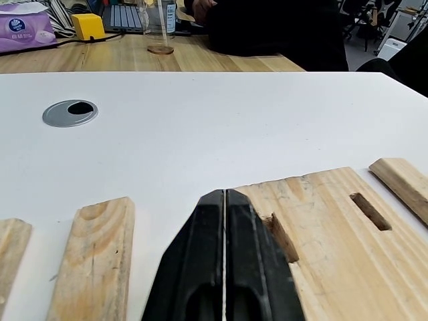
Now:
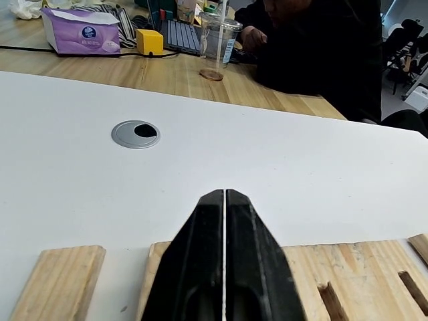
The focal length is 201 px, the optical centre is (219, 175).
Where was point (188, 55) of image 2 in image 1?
[134, 35]
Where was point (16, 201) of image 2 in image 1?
out of view
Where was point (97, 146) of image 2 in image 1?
[26, 130]
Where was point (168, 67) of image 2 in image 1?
[112, 48]
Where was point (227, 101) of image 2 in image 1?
[177, 70]
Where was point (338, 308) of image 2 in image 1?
[283, 236]
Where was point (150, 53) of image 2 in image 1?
[91, 37]
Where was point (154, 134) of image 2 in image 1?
[91, 109]
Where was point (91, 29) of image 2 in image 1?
[19, 21]
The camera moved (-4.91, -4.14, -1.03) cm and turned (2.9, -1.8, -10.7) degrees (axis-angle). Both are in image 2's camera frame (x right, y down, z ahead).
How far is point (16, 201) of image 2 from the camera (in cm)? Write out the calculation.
Same point in image 1: out of view, so can't triangulate
Estimated depth ≈ 17.7 cm
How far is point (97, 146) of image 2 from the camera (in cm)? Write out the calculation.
Same point in image 1: (26, 130)
Lens distortion: small
With the camera's turn undone = (26, 130) rotated by (-2.9, 1.8, 10.7) degrees = (50, 109)
Parallax in x = 50 - 97 = -47 px
Pixels from centre = 50 - 219 = -169 px
Depth = (focal length * move right - pixels from centre * move ahead) / parallax = (201 * (-4.91) - (-169) * (-1.03)) / (-47) = (-986.91 - 174.07) / (-47) = -1160.98 / (-47) = 24.7 cm
